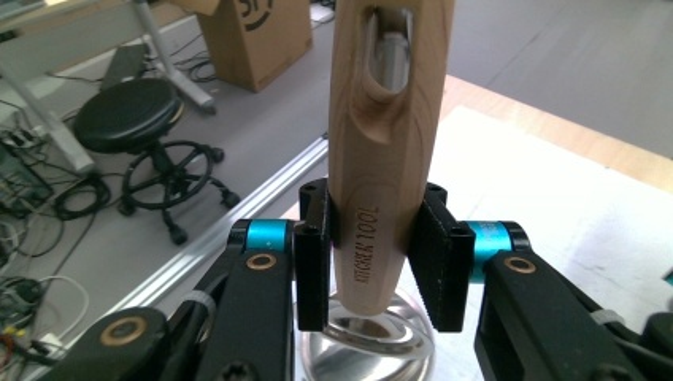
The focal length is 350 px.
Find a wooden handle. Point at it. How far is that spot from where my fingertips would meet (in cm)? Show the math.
Where the fingertips would meet: pixel (366, 213), depth: about 11.4 cm
Wooden handle: pixel (365, 157), depth: about 8.1 cm
Forward = object depth - fingertip depth = 8.1 - 11.4 = -3.3 cm
Right of the fingertips: about -0.3 cm
Down from the fingertips: about -1.5 cm
Distance = sqrt(forward^2 + right^2 + down^2) = sqrt((-3.3)^2 + (-0.3)^2 + (-1.5)^2) = 3.6 cm
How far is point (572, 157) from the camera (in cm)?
54.7
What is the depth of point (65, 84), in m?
1.873
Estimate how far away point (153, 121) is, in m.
0.954
